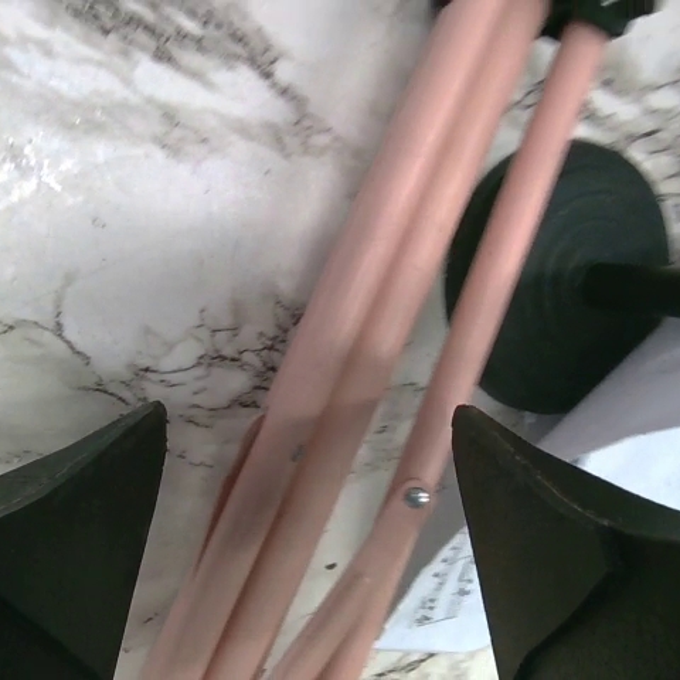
What forward distance along the gripper's pointing direction separates the fingertips from the legs at pixel <371, 354>?

1.5 cm

Is the legs at pixel <371, 354> on the left or right of the gripper as seen in the photo?

Right

